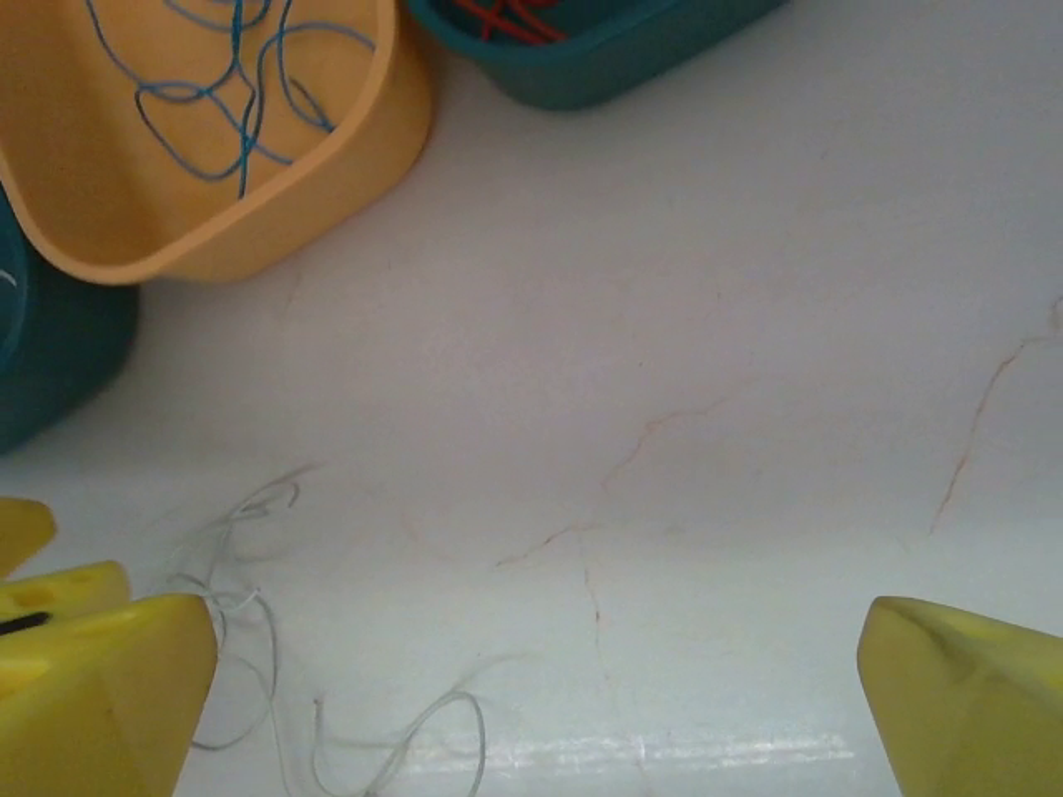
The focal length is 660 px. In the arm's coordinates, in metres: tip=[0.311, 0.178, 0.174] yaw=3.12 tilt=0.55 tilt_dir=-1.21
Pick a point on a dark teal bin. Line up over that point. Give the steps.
Dark teal bin: at (68, 331)
Spot straight below the gripper: (630, 503)
Gap right in the image ~ -0.218 m
Gap up in the image ~ 0.066 m
Image right, in the arm's axes = (cos(yaw), sin(yaw)) = (cos(3.12), sin(3.12)) = (-1.000, 0.022)
Image up, in the arm's axes = (-sin(yaw), cos(yaw)) = (-0.022, -1.000)
Move = gap right * image right + gap up * image up = -0.218 * (-1.000, 0.022) + 0.066 * (-0.022, -1.000) = (0.217, -0.071) m
Goal = tip + move = (0.311, 0.178) + (0.217, -0.071) = (0.528, 0.107) m
Length of the move = sqrt(0.217**2 + (-0.071)**2) = 0.228 m
Already lined up (within 0.02 m)? 0.228 >= 0.02, so no
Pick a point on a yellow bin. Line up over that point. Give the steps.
Yellow bin: at (105, 203)
Spot straight below the gripper: (630, 503)
Gap right in the image ~ -0.216 m
Gap up in the image ~ 0.122 m
Image right, in the arm's axes = (cos(yaw), sin(yaw)) = (cos(3.12), sin(3.12)) = (-1.000, 0.022)
Image up, in the arm's axes = (-sin(yaw), cos(yaw)) = (-0.022, -1.000)
Move = gap right * image right + gap up * image up = -0.216 * (-1.000, 0.022) + 0.122 * (-0.022, -1.000) = (0.213, -0.127) m
Goal = tip + move = (0.311, 0.178) + (0.213, -0.127) = (0.524, 0.051) m
Length of the move = sqrt(0.213**2 + (-0.127)**2) = 0.248 m
Already lined up (within 0.02 m)? 0.248 >= 0.02, so no
